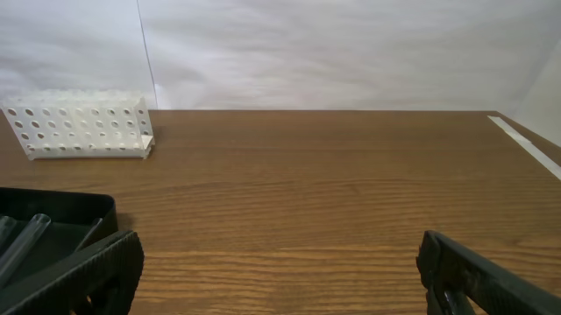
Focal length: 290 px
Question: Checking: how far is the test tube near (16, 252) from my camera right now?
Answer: 290 millimetres.

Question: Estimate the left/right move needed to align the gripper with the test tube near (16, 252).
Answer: Left by 278 millimetres.

